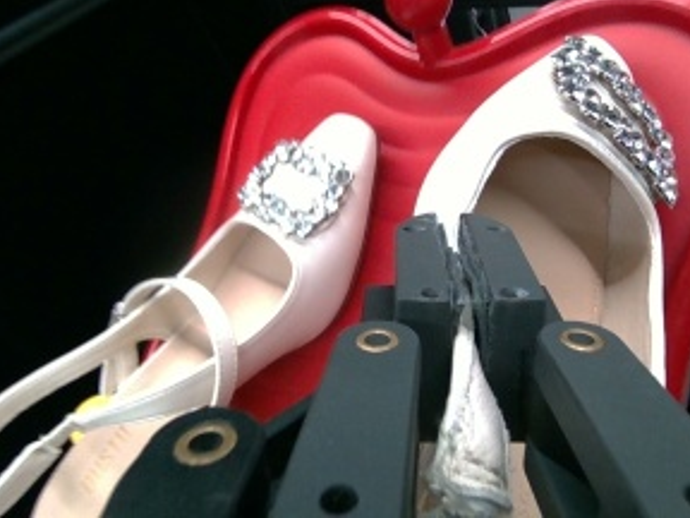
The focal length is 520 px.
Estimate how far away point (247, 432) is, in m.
0.058
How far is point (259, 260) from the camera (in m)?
0.272
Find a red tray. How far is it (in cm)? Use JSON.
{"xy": [334, 63], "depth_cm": 30.1}
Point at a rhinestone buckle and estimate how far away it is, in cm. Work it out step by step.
Position in the image: (293, 193)
Opposite edges: (273, 227), (318, 151)
Size in the image = sqrt((318 - 273)^2 + (227 - 151)^2) = 88 px
Physical size: about 4.1 cm
Distance from the camera = focal length * physical size / size in the image = 520 * 4.1 / 88 = 24.2 cm
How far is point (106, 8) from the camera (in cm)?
100.9
